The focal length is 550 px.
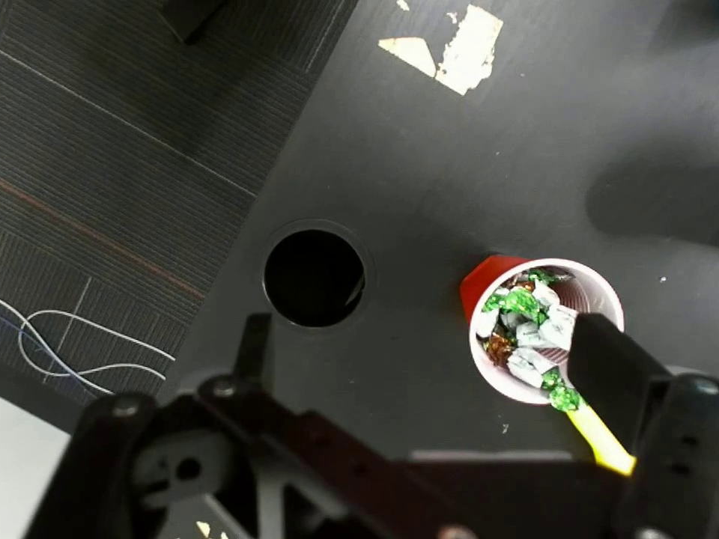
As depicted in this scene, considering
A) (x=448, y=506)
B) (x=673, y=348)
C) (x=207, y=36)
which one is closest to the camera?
(x=448, y=506)

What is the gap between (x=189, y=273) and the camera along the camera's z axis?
1174 mm

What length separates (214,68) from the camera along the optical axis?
106.7cm

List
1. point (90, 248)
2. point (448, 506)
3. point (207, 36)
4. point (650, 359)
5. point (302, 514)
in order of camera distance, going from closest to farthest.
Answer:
point (448, 506)
point (302, 514)
point (650, 359)
point (207, 36)
point (90, 248)

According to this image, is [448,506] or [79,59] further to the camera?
[79,59]

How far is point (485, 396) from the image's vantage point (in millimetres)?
425

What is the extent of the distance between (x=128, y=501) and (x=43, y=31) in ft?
4.056

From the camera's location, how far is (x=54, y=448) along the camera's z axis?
1119 mm

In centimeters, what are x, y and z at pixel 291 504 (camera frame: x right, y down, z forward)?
(-1.2, 4.2, 9.8)

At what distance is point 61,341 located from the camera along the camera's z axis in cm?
121.5

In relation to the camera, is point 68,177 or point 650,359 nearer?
point 650,359

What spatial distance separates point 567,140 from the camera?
37.4 cm

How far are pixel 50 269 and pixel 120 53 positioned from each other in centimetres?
49.1

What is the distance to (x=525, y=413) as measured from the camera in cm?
42.9

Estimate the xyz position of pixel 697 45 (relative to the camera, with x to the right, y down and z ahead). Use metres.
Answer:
(0.208, -0.139, 0.358)

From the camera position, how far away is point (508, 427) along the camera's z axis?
432 millimetres

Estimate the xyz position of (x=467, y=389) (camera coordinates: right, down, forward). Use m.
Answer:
(0.081, 0.091, 0.424)

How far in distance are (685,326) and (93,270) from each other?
1.118 meters

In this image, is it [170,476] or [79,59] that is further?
[79,59]

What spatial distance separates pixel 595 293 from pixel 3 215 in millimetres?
1230

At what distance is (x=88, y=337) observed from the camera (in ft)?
3.975

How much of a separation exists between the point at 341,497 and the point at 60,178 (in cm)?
123.9

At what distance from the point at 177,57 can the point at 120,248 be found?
417 millimetres
